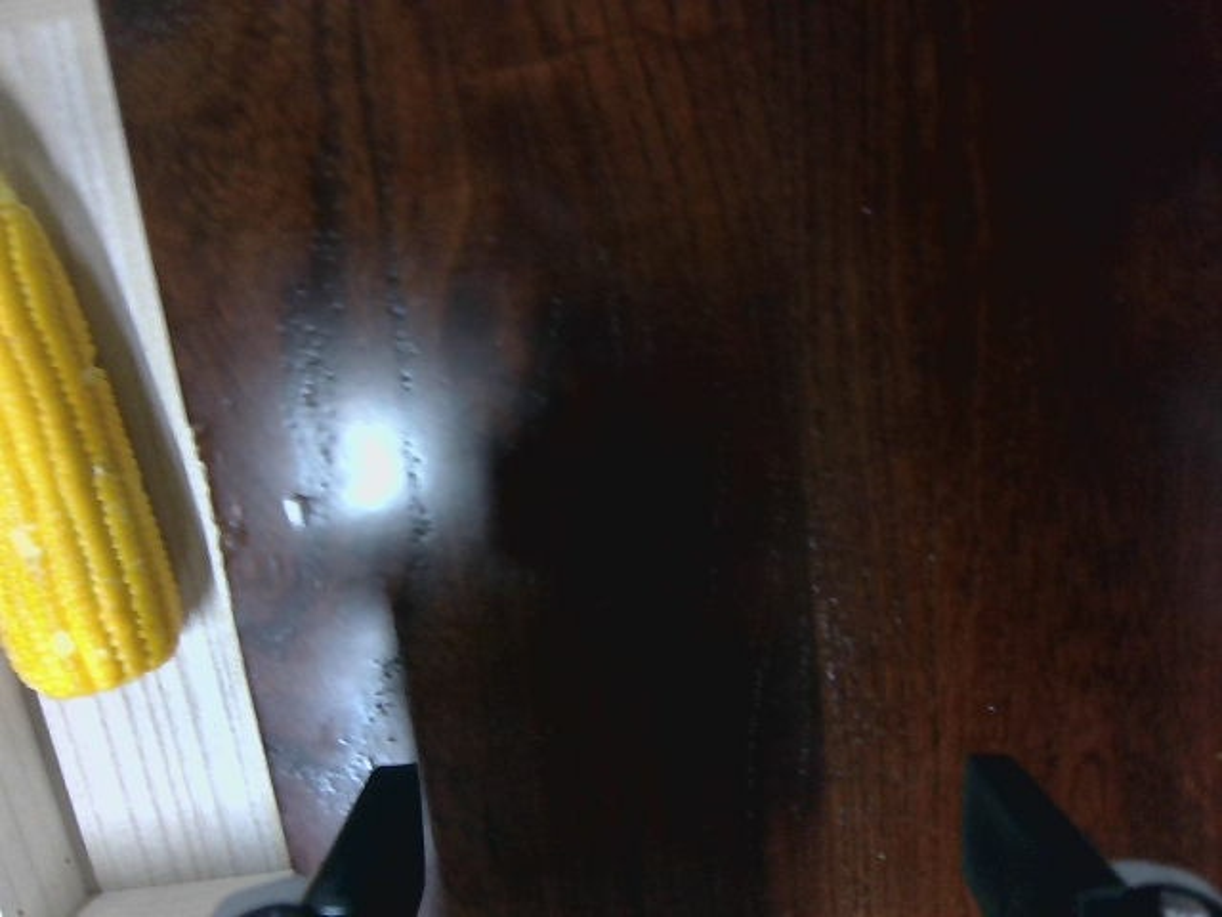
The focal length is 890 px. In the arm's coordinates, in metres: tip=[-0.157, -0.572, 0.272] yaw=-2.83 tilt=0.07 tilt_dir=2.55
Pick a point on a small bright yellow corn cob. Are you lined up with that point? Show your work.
Small bright yellow corn cob: pixel (86, 514)
Where the gripper would land: (654, 641)
Gap right in the image ~ -0.166 m
Gap up in the image ~ 0.027 m
Image right, in the arm's axes = (cos(yaw), sin(yaw)) = (cos(-2.83), sin(-2.83)) = (-0.952, -0.307)
Image up, in the arm's axes = (-sin(yaw), cos(yaw)) = (0.307, -0.952)
Move = gap right * image right + gap up * image up = -0.166 * (-0.952, -0.307) + 0.027 * (0.307, -0.952) = (0.166, 0.025) m
Goal = tip + move = (-0.157, -0.572) + (0.166, 0.025) = (0.009, -0.547) m
Distance to move = sqrt(0.166**2 + 0.025**2) = 0.168 m
Lined up (within 0.02 m)? 0.168 >= 0.02, so no
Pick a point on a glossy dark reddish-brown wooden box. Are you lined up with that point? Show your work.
Glossy dark reddish-brown wooden box: pixel (762, 384)
Where the gripper would land: (654, 641)
Gap right in the image ~ 0.027 m
Gap up in the image ~ 0.065 m
Image right, in the arm's axes = (cos(yaw), sin(yaw)) = (cos(-2.83), sin(-2.83)) = (-0.952, -0.307)
Image up, in the arm's axes = (-sin(yaw), cos(yaw)) = (0.307, -0.952)
Move = gap right * image right + gap up * image up = 0.027 * (-0.952, -0.307) + 0.065 * (0.307, -0.952) = (-0.006, -0.070) m
Goal = tip + move = (-0.157, -0.572) + (-0.006, -0.070) = (-0.163, -0.642) m
Distance to move = sqrt((-0.006)**2 + (-0.070)**2) = 0.070 m
Lined up (within 0.02 m)? 0.070 >= 0.02, so no
